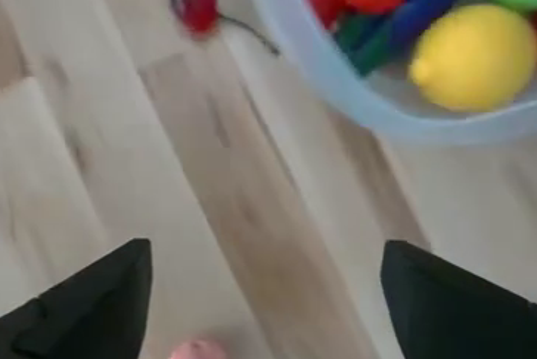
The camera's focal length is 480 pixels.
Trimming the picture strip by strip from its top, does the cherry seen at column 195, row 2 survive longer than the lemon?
no
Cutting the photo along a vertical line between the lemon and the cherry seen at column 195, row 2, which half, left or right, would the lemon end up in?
right
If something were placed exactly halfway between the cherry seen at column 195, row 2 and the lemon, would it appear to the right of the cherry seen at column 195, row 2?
yes
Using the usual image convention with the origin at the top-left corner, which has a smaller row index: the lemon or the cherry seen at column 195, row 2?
the cherry
